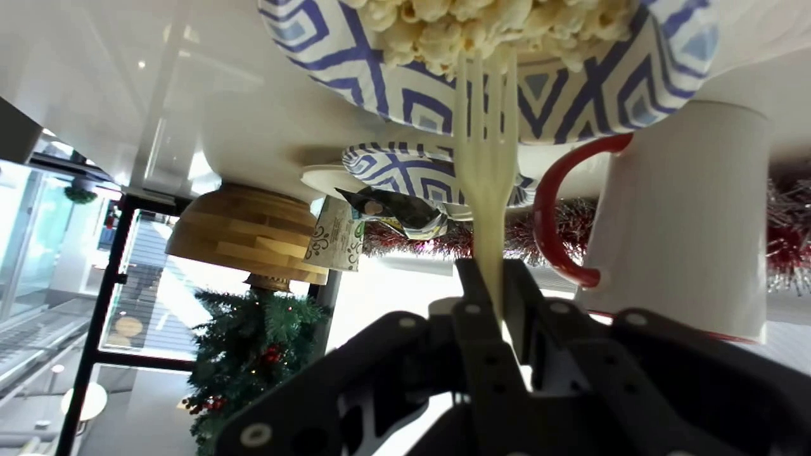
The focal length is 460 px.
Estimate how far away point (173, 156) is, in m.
0.690
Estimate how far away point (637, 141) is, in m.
0.242
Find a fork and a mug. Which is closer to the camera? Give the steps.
Fork: at (485, 156), depth ~ 17.5 cm
Mug: at (674, 261), depth ~ 21.7 cm
Comparison: 17.5 < 21.7
Closer to the camera: fork
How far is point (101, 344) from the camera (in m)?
1.478
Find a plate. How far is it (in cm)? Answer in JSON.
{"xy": [643, 75], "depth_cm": 15.7}
